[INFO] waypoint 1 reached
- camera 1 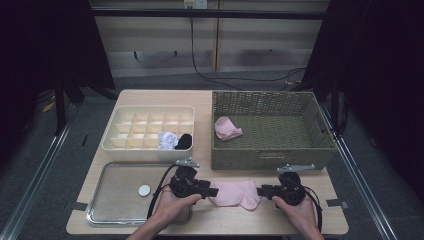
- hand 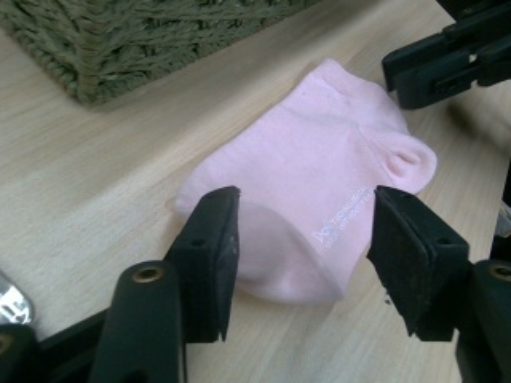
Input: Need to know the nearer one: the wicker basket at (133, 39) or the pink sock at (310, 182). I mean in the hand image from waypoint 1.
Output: The wicker basket.
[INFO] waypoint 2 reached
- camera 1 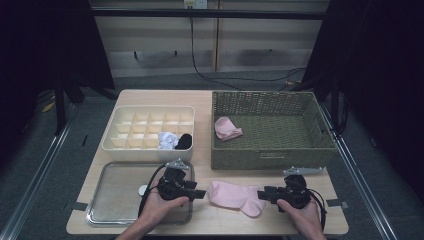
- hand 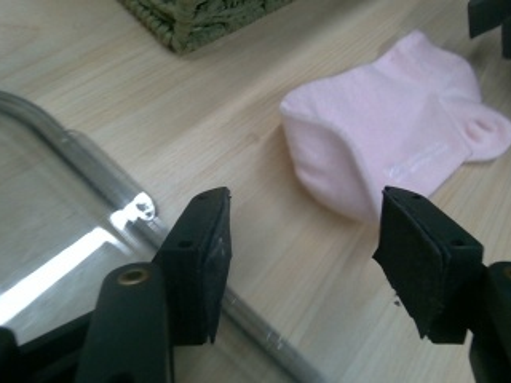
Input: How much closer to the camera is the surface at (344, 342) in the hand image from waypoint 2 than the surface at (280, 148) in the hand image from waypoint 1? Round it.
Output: 0.04 metres.
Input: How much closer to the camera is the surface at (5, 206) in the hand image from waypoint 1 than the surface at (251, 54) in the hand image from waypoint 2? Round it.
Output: 0.06 metres.
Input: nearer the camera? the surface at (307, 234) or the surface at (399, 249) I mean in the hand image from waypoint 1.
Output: The surface at (399, 249).
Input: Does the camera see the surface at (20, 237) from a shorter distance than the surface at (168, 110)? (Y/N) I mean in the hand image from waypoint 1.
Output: Y.
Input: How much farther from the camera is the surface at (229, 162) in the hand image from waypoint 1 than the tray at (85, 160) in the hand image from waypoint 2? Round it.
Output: 0.03 metres.
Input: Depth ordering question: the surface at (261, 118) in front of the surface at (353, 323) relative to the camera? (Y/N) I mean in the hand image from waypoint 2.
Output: N.
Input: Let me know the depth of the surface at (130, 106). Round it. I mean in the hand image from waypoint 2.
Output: 0.14 metres.
